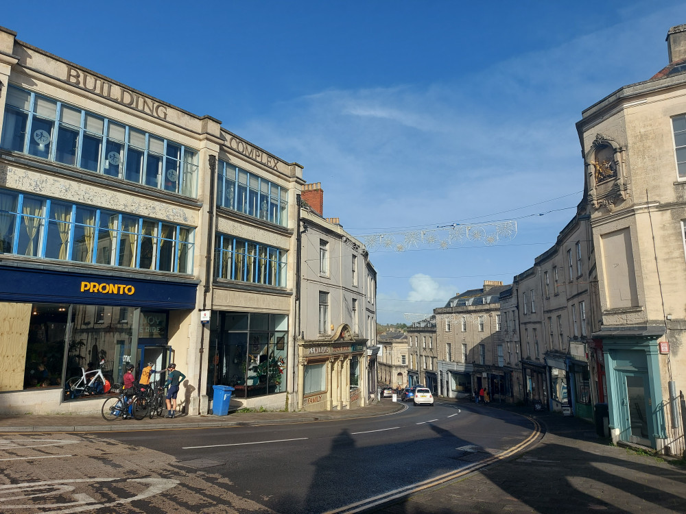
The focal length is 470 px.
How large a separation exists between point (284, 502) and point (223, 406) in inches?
469

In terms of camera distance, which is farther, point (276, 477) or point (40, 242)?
point (40, 242)

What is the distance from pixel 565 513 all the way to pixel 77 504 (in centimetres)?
747

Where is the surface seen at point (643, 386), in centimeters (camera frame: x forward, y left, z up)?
(1378, -880, -378)

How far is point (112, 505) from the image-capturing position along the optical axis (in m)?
6.67

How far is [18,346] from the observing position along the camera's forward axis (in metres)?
14.2

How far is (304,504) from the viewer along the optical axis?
742cm

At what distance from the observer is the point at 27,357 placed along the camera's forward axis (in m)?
14.4

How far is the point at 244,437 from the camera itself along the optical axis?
13289 mm

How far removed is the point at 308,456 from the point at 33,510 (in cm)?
590

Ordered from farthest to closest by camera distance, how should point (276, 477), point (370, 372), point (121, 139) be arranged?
point (370, 372)
point (121, 139)
point (276, 477)

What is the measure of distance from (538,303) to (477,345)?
2011cm

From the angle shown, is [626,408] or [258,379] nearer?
[626,408]

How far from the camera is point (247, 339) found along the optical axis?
21750 millimetres

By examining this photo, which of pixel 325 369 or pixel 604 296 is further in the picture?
pixel 325 369

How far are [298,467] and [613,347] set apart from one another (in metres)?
10.8

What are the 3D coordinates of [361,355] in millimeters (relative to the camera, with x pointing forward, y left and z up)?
(34938, -1399, -7303)

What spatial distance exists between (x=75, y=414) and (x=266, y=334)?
9.32 m

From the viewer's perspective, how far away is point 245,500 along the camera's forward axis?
24.1 feet

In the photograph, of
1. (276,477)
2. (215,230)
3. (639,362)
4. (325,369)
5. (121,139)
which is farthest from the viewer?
(325,369)

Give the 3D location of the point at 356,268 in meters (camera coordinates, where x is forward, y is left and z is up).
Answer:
(35.00, -0.99, -0.89)

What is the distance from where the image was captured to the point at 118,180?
1662 centimetres

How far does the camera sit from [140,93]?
1781 cm
